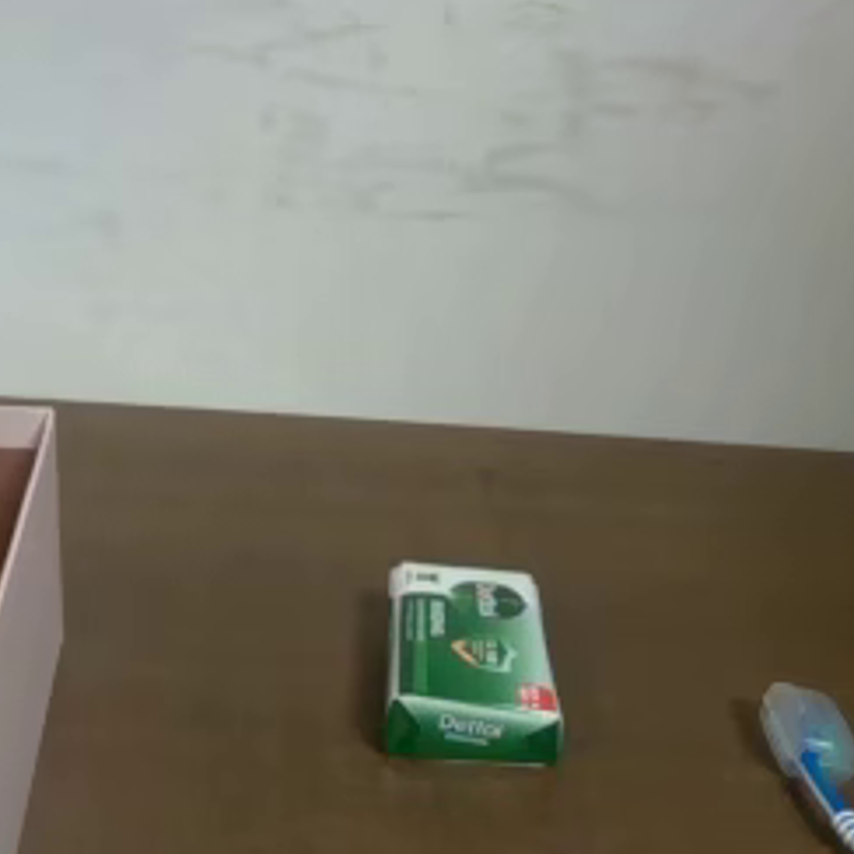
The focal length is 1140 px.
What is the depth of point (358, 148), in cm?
56.4
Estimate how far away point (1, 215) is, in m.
0.582
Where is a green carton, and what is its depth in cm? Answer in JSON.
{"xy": [474, 712], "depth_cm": 36.5}
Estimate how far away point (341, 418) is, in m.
0.630
